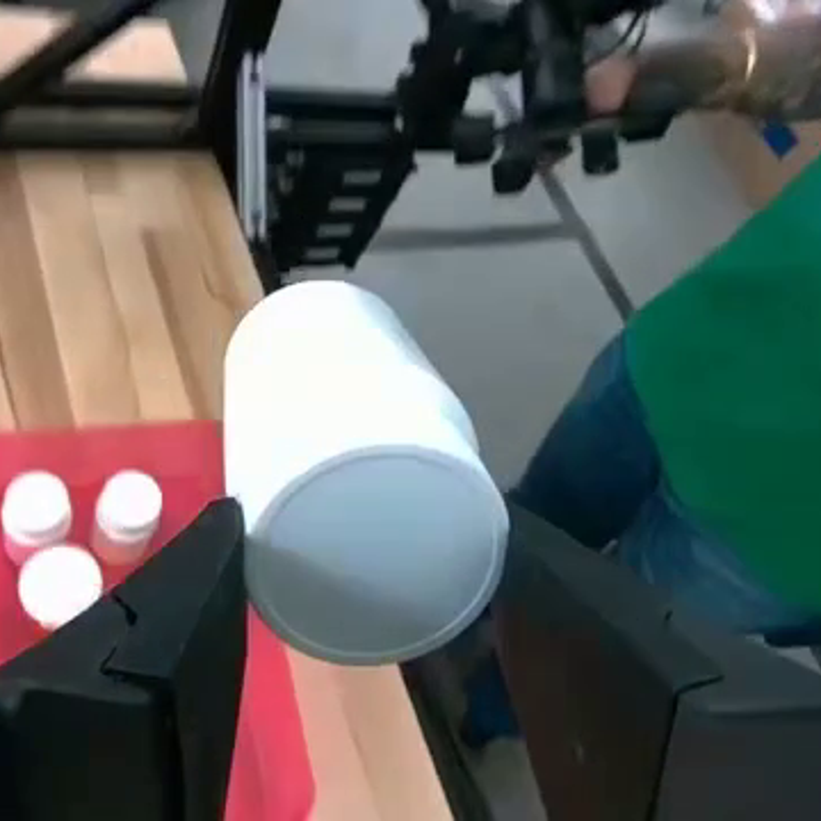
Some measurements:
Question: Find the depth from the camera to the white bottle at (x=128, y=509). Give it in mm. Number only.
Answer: 459

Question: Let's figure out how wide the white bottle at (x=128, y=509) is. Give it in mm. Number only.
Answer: 38

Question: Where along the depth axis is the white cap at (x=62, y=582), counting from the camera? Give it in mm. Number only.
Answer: 427

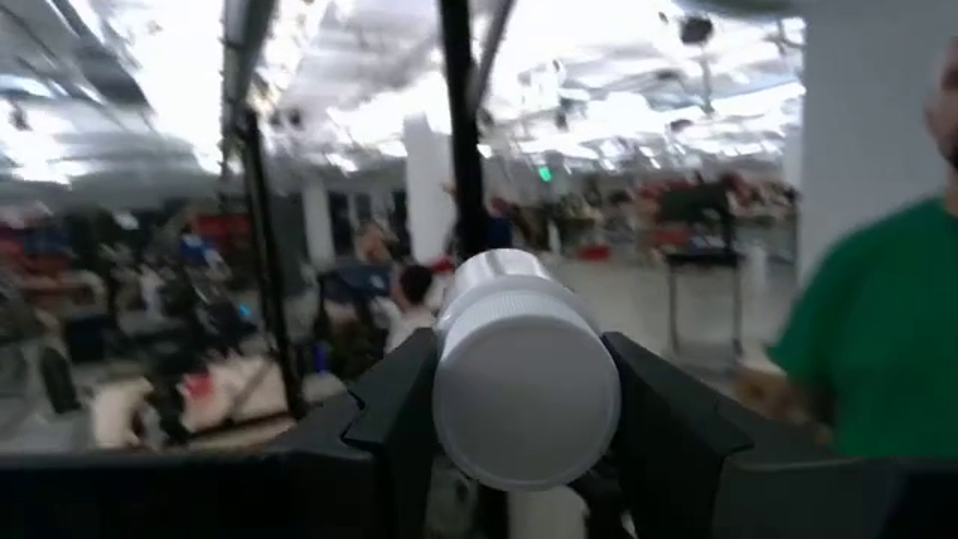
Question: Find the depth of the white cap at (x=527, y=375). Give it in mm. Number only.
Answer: 90

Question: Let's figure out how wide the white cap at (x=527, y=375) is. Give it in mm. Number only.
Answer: 34

